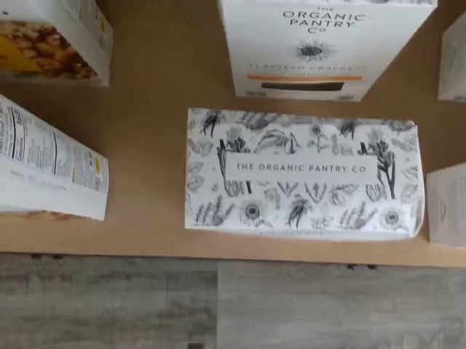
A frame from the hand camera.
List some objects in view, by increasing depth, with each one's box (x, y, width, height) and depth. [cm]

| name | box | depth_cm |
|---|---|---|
| white patterned box | [185, 108, 239, 133] | 22.5 |
| white patterned box | [219, 0, 218, 101] | 30.5 |

